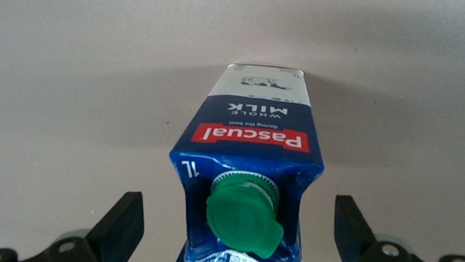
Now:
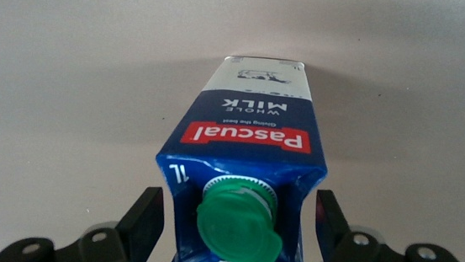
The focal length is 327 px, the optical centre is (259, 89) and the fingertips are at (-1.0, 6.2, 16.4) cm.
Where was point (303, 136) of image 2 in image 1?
[302, 137]
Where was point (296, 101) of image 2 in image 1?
[296, 106]
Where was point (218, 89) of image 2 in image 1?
[223, 94]
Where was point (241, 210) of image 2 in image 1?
[246, 202]
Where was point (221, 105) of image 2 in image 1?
[227, 109]
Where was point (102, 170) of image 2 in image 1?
[107, 172]
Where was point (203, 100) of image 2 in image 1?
[209, 104]
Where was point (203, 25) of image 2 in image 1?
[207, 34]
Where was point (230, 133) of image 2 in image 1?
[236, 134]
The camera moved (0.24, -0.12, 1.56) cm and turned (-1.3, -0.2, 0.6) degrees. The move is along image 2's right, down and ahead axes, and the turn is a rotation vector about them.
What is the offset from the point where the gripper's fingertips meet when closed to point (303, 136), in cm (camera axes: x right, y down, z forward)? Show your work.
Same point in image 1: (302, 137)
Lens distortion: small
Corrected for the turn = (302, 137) rotated by (1.3, 0.2, -0.6) degrees = (303, 129)
Disparity in y = 129 - 136 = -7 px, too small to triangulate
Depth by eye ≈ 15.2 cm
Right of the camera = (x - centre x) × depth / focal length = (303 - 259) × 15.2 / 327 = 2.0 cm
Down from the camera = (y - centre y) × depth / focal length = (136 - 89) × 15.2 / 327 = 2.2 cm
Offset = (right, down, depth) - fingertips = (2.0, 2.2, 15.2) - (-1.0, 6.2, 16.4) = (3.0, -4.0, -1.2) cm
Would closing now pinch that exact spot? no
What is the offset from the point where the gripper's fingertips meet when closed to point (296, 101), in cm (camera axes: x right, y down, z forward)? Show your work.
Same point in image 1: (296, 106)
Lens distortion: small
Corrected for the turn = (296, 106) rotated by (1.3, 0.2, -0.6) degrees = (297, 98)
Disparity in y = 98 - 101 = -3 px, too small to triangulate
Depth by eye ≈ 19.6 cm
Right of the camera = (x - centre x) × depth / focal length = (296 - 259) × 19.6 / 327 = 2.2 cm
Down from the camera = (y - centre y) × depth / focal length = (101 - 89) × 19.6 / 327 = 0.7 cm
Offset = (right, down, depth) - fingertips = (2.2, 0.7, 19.6) - (-1.0, 6.2, 16.4) = (3.2, -5.5, 3.2) cm
Would closing now pinch that exact spot? no
